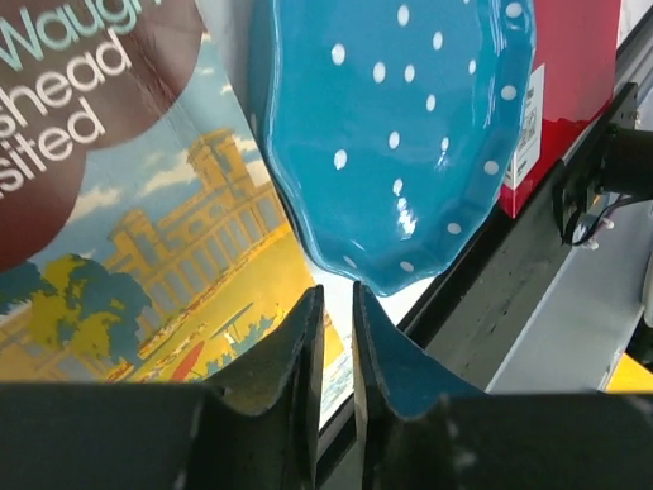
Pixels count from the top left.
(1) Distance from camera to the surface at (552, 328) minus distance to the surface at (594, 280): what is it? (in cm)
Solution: -8cm, approximately.
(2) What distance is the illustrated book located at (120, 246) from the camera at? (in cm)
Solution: Around 13cm.
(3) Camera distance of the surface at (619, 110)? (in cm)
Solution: Close to 48cm.
